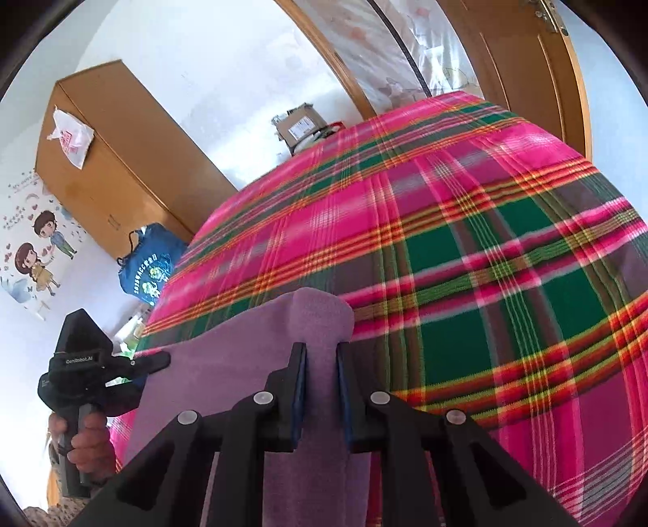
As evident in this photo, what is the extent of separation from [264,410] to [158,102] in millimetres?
1838

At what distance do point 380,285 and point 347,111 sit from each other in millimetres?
1315

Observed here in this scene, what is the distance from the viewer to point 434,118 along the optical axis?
0.30m

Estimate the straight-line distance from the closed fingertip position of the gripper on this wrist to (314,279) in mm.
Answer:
95

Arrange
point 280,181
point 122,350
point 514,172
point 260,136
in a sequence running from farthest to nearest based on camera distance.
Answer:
point 260,136, point 122,350, point 280,181, point 514,172

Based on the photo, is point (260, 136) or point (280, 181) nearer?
point (280, 181)

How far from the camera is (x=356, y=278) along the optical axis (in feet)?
0.62

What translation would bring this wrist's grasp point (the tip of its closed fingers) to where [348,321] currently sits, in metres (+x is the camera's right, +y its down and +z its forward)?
(0.013, -0.016, 0.005)

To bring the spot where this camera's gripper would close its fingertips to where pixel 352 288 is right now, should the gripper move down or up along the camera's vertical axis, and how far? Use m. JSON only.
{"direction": "up", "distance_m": 0.033}

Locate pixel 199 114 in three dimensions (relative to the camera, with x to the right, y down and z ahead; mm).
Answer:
(-749, -1037, 1119)

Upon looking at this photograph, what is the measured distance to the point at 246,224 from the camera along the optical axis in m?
0.41

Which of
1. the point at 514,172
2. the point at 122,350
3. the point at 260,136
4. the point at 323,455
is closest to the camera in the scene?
the point at 323,455

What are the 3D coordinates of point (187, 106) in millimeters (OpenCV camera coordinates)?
(-825, -1090, 1068)

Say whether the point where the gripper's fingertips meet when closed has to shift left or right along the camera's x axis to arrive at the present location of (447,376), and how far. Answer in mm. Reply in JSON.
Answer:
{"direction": "right", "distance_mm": 62}

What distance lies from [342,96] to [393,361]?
137.2 cm

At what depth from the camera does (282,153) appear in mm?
1205

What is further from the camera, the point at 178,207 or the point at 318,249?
the point at 178,207

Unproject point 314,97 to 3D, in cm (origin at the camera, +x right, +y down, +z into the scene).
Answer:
(-3.9, -99.6, 104.9)

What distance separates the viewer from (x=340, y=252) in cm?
21.9

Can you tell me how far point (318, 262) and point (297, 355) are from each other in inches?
5.05

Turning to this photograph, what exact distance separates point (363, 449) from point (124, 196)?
145.3 centimetres

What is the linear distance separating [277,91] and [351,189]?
48.14 inches

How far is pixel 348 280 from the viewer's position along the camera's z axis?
0.626ft

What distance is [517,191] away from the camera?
0.467ft

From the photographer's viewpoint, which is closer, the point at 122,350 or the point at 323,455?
the point at 323,455

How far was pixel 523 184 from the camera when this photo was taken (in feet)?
0.46

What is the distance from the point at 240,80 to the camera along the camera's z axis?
3.185 ft
